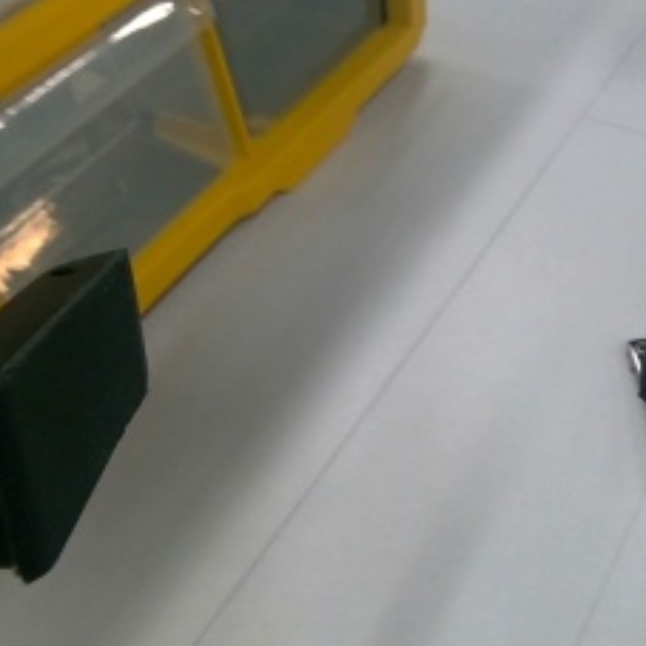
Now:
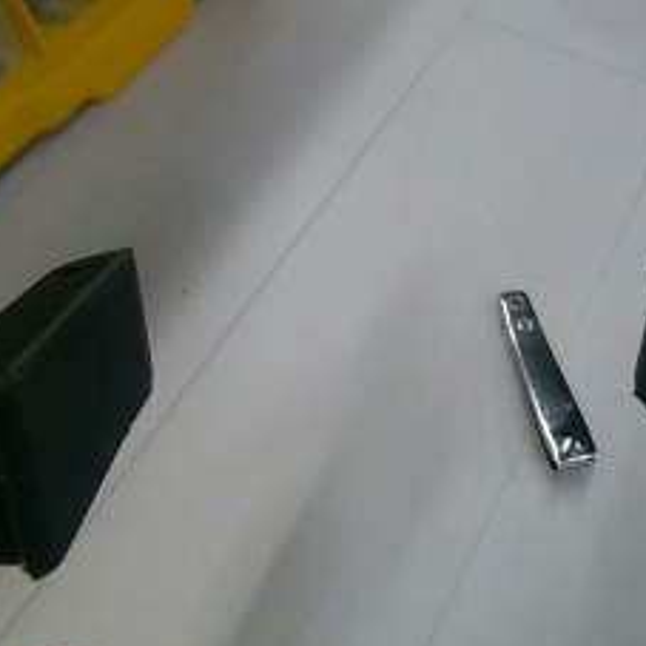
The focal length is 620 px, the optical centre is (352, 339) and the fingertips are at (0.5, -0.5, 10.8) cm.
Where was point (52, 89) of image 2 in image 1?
[255, 184]
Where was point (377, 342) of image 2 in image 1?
[521, 380]
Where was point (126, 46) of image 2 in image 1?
[308, 150]
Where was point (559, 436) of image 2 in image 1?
out of view
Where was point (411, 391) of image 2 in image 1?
[554, 420]
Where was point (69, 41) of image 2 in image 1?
[270, 147]
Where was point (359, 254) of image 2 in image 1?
[503, 310]
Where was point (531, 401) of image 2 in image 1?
out of view
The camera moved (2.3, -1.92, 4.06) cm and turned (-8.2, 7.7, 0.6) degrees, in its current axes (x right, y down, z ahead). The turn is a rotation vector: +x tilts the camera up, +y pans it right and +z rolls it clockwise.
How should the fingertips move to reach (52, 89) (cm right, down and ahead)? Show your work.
Same point in image 1: (255, 184)
Lens distortion: small
With the camera's turn undone = (255, 184) rotated by (8.2, -7.7, -0.6) degrees = (158, 80)
Shift in x = 158 − 52 = 106 px
Pixels from centre = 158 − 352 = -194 px
Depth = (focal length × move right − pixels from centre × move ahead) / shift = (620 × 2.3 − (-194) × 4.06) / 106 = (1426 − (-787.64)) / 106 = 2213.64 / 106 = 20.9 cm
Right of the camera = (x − centre x) × depth / focal length = (52 − 352) × 20.9 / 620 = -10.1 cm
Down from the camera = (y − centre y) × depth / focal length = (89 − 339) × 20.9 / 620 = -8.4 cm
From the fingertips = (right, down, depth) − fingertips = (-10.1, -8.4, 20.9) − (0.5, -0.5, 10.8) = (-10.6, -7.9, 10.1) cm
Between the fingers? no
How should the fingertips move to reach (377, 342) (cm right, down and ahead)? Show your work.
Same point in image 1: (521, 380)
Lens distortion: small
With the camera's turn undone = (521, 380) rotated by (8.2, -7.7, -0.6) degrees = (434, 290)
Shift in x = 434 − 377 = 57 px
Pixels from centre = 434 − 352 = 82 px
Depth = (focal length × move right − pixels from centre × move ahead) / shift = (620 × 2.3 − 82 × 4.06) / 57 = (1426 − 332.92) / 57 = 1093.08 / 57 = 19.2 cm
Right of the camera = (x − centre x) × depth / focal length = (377 − 352) × 19.2 / 620 = 0.8 cm
Down from the camera = (y − centre y) × depth / focal length = (342 − 339) × 19.2 / 620 = 0.1 cm
From the fingertips = (right, down, depth) − fingertips = (0.8, 0.1, 19.2) − (0.5, -0.5, 10.8) = (0.3, 0.6, 8.4) cm
Between the fingers? no
